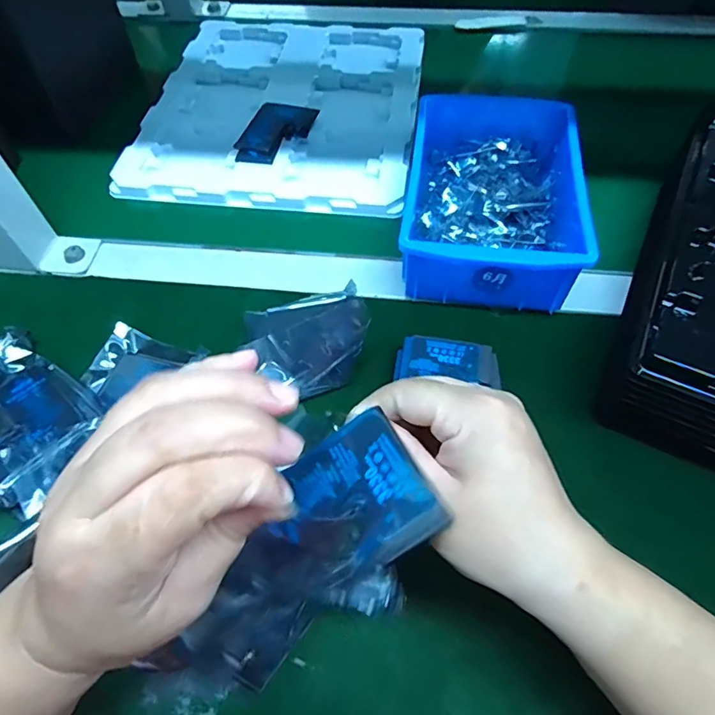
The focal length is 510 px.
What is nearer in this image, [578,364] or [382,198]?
[578,364]

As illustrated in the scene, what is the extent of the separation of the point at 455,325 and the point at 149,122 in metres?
0.390

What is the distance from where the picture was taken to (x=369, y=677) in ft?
0.871

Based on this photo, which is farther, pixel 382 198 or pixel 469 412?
pixel 382 198

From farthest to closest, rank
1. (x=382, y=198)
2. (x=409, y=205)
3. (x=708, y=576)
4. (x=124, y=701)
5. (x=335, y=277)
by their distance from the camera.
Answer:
1. (x=382, y=198)
2. (x=335, y=277)
3. (x=409, y=205)
4. (x=708, y=576)
5. (x=124, y=701)

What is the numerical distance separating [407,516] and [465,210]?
278mm

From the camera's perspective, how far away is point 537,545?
0.186 metres

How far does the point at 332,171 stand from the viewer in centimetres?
49.8

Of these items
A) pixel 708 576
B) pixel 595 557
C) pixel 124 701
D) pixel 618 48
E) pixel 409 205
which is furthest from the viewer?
pixel 618 48

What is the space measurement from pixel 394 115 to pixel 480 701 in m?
0.501

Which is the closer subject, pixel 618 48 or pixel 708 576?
pixel 708 576

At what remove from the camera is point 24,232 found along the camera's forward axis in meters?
0.410

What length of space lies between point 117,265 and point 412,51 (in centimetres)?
42.6

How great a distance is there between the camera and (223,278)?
43.2 centimetres

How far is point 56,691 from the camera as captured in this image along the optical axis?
187mm

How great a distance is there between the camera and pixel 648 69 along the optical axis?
61.5 centimetres

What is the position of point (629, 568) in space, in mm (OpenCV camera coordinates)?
(104, 81, 195)

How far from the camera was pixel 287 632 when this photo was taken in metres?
0.273

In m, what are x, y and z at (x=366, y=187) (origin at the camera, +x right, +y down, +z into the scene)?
(0.009, -0.161, 0.481)

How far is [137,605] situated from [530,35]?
0.742 meters

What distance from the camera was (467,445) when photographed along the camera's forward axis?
0.197 meters

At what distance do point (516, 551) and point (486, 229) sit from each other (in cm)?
27.6

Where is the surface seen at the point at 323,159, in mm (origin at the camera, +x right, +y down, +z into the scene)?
(-34, -199, 508)
